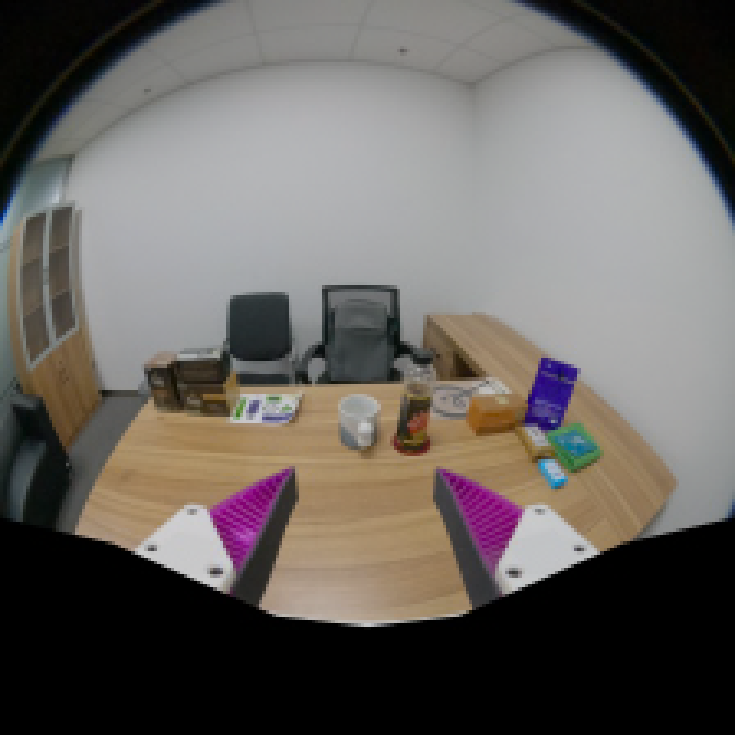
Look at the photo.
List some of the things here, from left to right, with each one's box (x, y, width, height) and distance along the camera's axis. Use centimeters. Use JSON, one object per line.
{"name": "small brown box", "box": [144, 351, 36, 59], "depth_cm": 61.1}
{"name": "dark brown box", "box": [177, 384, 53, 33], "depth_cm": 65.1}
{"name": "dark brown box", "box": [177, 348, 53, 36], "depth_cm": 61.4}
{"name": "black office chair", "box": [226, 292, 69, 92], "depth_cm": 159.4}
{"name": "white green booklet", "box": [230, 394, 72, 29], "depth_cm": 72.8}
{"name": "black office chair", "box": [295, 285, 122, 99], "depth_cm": 141.7}
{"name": "white mug", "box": [338, 394, 43, 56], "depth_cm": 67.4}
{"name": "glass bottle", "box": [394, 351, 42, 102], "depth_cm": 54.2}
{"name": "wooden cabinet", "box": [423, 315, 59, 66], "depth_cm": 136.0}
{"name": "small brown box", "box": [466, 394, 62, 39], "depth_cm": 64.1}
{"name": "small brown box", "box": [515, 423, 40, 36], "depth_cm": 61.2}
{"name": "small blue packet", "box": [525, 358, 53, 72], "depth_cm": 65.5}
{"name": "small blue packet", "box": [538, 459, 30, 30], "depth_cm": 49.7}
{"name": "green packet", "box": [548, 423, 52, 49], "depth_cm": 56.7}

